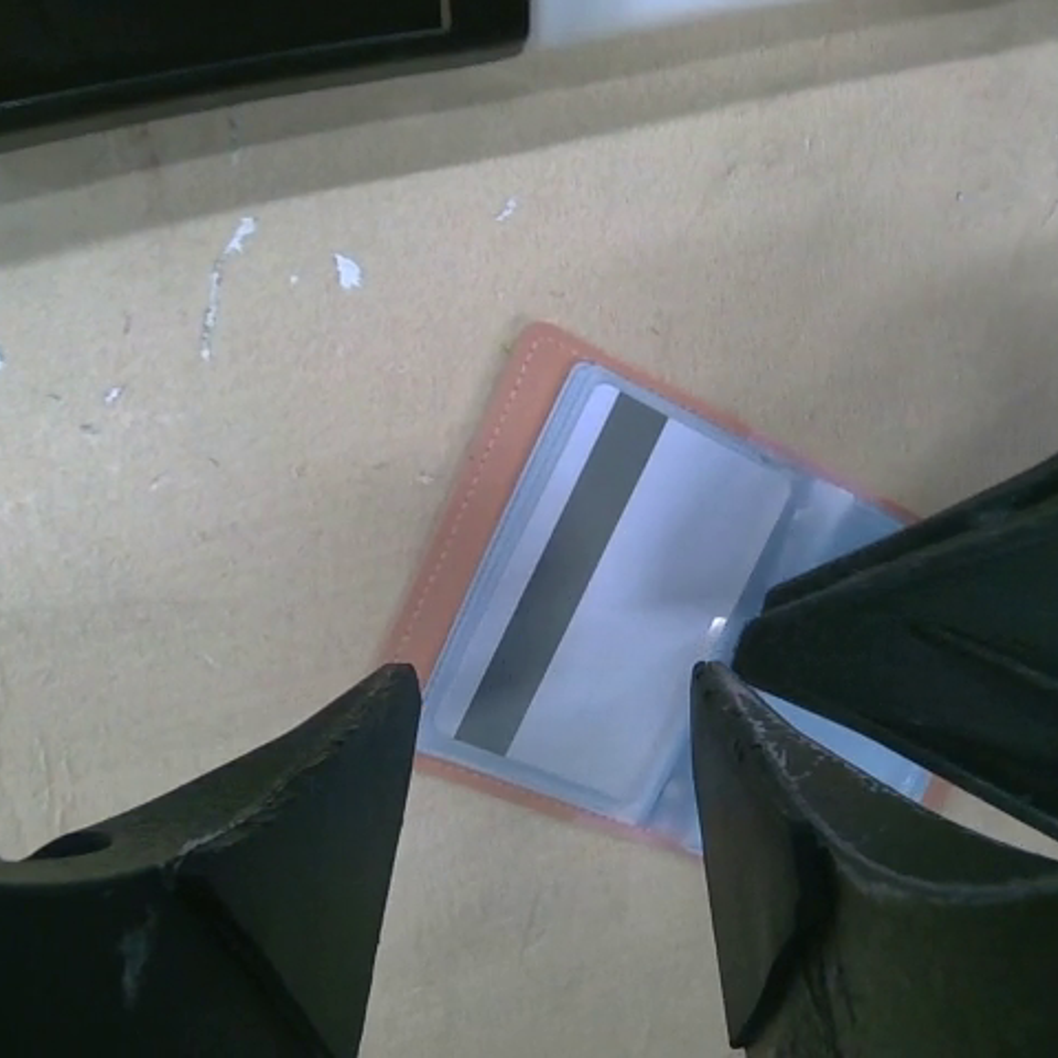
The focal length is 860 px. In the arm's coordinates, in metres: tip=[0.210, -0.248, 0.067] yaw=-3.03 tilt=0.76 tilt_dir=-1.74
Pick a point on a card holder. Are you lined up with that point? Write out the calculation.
Card holder: pixel (620, 527)
Going straight down, the gripper lands at: (502, 619)
Error right in the image ≈ 0.029 m
Error up in the image ≈ 0.021 m
Image right, in the arm's axes = (cos(yaw), sin(yaw)) = (cos(-3.03), sin(-3.03)) = (-0.994, -0.111)
Image up, in the arm's axes = (-sin(yaw), cos(yaw)) = (0.111, -0.994)
Move = error right × image right + error up × image up = 0.029 × (-0.994, -0.111) + 0.021 × (0.111, -0.994) = (-0.026, -0.024) m
Goal = tip + move = (0.210, -0.248) + (-0.026, -0.024) = (0.184, -0.272) m
Distance to move = √((-0.026)² + (-0.024)²) = 0.035 m
Lined up (within 0.02 m)? 0.035 ≥ 0.02, so no
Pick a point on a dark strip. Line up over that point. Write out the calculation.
Dark strip: pixel (629, 435)
Going straight down, the gripper lands at: (502, 619)
Error right in the image ≈ 0.030 m
Error up in the image ≈ 0.043 m
Image right, in the arm's axes = (cos(yaw), sin(yaw)) = (cos(-3.03), sin(-3.03)) = (-0.994, -0.111)
Image up, in the arm's axes = (-sin(yaw), cos(yaw)) = (0.111, -0.994)
Move = error right × image right + error up × image up = 0.030 × (-0.994, -0.111) + 0.043 × (0.111, -0.994) = (-0.025, -0.046) m
Goal = tip + move = (0.210, -0.248) + (-0.025, -0.046) = (0.185, -0.294) m
Distance to move = √((-0.025)² + (-0.046)²) = 0.052 m
Lined up already (within 0.02 m)? 0.052 ≥ 0.02, so no
